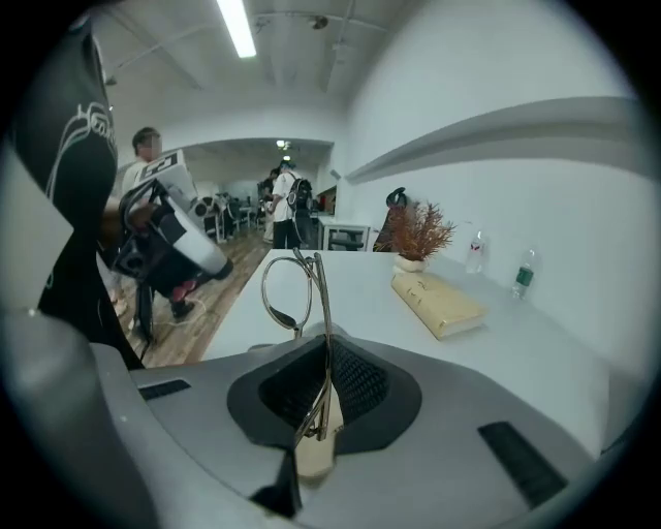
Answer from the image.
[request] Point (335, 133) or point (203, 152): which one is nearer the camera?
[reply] Point (335, 133).
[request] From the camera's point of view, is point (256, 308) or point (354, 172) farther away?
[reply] Point (354, 172).
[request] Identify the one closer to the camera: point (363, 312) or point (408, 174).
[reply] Point (363, 312).
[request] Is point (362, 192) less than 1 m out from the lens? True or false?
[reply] False.
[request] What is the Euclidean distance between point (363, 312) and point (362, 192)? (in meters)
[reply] ~2.18 m.
